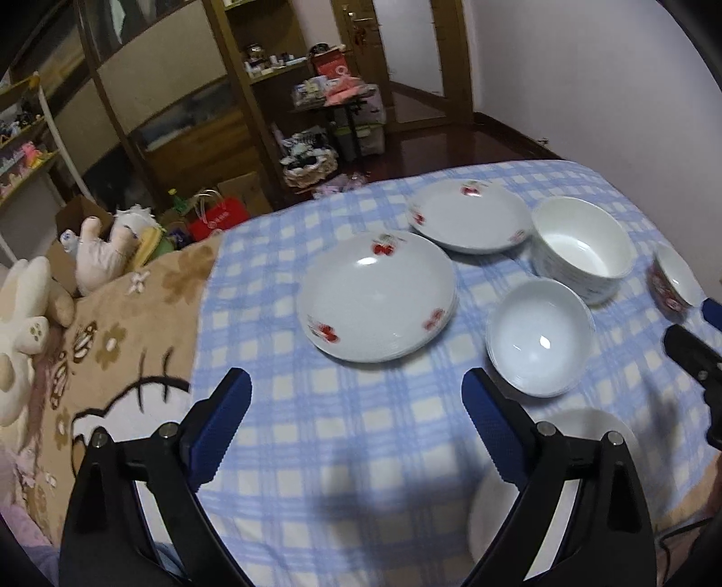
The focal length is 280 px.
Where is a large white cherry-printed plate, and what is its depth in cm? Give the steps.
Location: (377, 296)
Opposite edges: (298, 296), (455, 296)
Apparent span = 455 - 298 = 157 px
Real span ~ 18.7 cm
Distance from the camera = focal length * real span / apparent span = 280 * 18.7 / 157 = 33.4 cm
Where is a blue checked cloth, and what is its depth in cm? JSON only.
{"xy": [349, 475], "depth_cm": 22.0}
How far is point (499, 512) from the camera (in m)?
0.159
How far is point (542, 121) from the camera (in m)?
1.138
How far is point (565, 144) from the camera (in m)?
1.048
